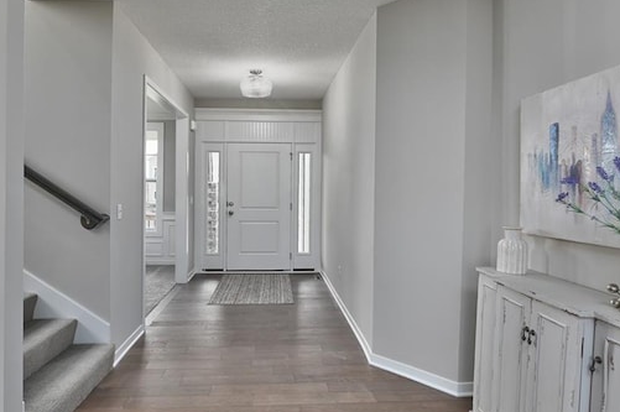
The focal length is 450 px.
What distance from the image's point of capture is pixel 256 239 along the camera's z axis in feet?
22.8

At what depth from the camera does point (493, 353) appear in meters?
2.24

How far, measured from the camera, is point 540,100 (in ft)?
7.45

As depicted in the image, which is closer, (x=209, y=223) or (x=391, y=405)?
(x=391, y=405)

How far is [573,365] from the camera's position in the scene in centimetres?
159

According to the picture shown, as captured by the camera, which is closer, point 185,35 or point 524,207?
point 524,207

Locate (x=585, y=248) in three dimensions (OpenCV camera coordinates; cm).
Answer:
(124, 19, 200)

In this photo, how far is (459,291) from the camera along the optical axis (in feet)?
9.49

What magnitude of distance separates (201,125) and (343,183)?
2976mm

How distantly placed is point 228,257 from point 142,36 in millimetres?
3750

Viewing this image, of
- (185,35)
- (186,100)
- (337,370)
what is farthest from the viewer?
(186,100)

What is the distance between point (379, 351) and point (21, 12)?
2986 mm

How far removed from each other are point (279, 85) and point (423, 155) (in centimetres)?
336

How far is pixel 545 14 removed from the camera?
2306mm

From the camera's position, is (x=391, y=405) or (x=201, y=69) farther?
(x=201, y=69)

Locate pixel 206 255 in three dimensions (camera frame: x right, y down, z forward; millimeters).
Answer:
(-1585, 754, 6904)

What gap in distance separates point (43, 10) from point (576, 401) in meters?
3.90

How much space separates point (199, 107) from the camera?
6.78 m

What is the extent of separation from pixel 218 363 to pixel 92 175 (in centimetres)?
165

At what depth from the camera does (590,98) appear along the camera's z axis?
188 centimetres

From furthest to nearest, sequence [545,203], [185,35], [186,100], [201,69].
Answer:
[186,100] > [201,69] > [185,35] > [545,203]

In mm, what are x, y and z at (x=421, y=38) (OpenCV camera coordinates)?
(768, -1151, 3062)

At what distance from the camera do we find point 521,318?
6.43 ft
